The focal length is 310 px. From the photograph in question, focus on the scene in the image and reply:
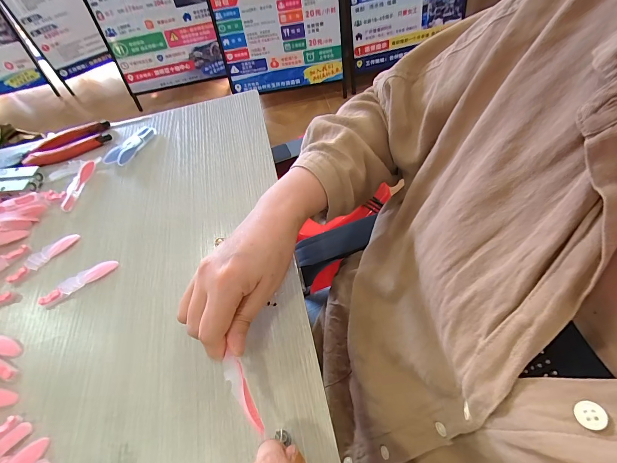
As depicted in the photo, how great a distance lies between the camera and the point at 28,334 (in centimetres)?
30.1

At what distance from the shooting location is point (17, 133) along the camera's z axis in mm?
1337

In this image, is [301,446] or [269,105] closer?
[301,446]

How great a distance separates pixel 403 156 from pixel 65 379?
1.237ft

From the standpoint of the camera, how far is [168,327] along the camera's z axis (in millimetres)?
286

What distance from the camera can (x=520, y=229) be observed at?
0.592 ft

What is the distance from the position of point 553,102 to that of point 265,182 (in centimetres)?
27.1

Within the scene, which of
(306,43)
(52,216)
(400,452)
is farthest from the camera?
(306,43)

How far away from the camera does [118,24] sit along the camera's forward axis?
1692mm

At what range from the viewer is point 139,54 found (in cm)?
174.7

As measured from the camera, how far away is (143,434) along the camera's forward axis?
0.791 feet

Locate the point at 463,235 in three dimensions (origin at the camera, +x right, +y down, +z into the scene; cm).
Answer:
(10.2, 0.2, 20.4)

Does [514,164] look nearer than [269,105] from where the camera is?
Yes

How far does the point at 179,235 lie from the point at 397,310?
0.807 feet

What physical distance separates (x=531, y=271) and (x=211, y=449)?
9.71 inches

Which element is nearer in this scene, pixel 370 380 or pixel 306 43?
pixel 370 380

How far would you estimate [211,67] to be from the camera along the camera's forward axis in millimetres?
1737

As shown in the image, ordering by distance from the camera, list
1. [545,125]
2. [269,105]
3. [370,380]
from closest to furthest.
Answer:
[545,125] < [370,380] < [269,105]

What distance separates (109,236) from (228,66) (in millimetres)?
1445

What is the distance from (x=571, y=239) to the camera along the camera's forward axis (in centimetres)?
15.4

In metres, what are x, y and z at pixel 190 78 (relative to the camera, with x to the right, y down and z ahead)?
(-0.685, -0.887, 1.791)

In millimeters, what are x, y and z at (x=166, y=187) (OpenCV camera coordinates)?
(-177, -55, 384)

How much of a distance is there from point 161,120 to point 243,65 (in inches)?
50.03
